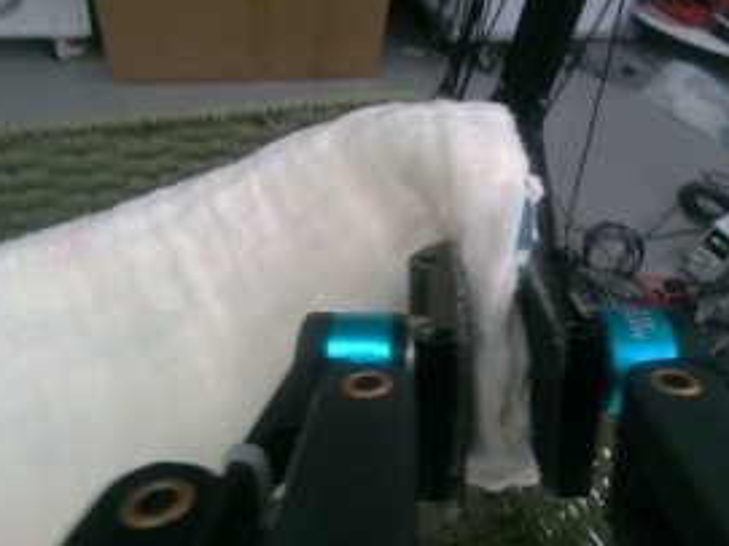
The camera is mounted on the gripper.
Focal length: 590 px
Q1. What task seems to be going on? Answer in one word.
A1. Folding

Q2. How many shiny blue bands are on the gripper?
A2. There are two shiny blue bands on the gripper.

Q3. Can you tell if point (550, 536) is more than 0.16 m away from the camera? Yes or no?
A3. Yes

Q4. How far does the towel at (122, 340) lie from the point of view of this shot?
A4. 0.140 m

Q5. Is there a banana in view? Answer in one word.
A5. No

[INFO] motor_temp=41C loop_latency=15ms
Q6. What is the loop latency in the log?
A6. The loop latency is 15 ms.

